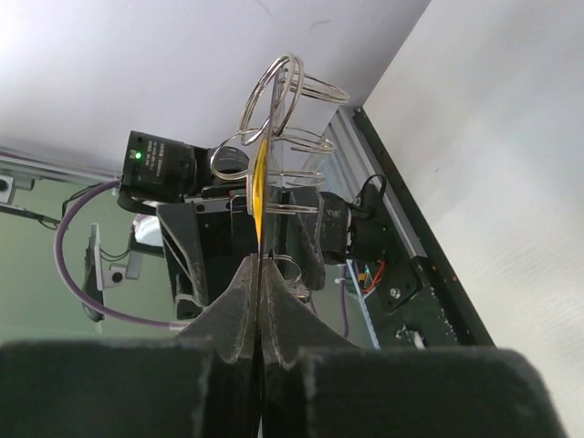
Is the distance from the camera to the spot at column 454, row 49 smaller than the distance from the camera to the spot at column 573, row 369?
Nope
Figure out whether the spot at column 437, row 76 or the spot at column 568, row 116 is nearer the camera.
The spot at column 568, row 116
Please tell me whether the spot at column 355, row 135 or the spot at column 446, row 214 is farther from the camera.
The spot at column 355, row 135
What distance separates the spot at column 326, row 211 from the camera (mm)?
Around 499mm
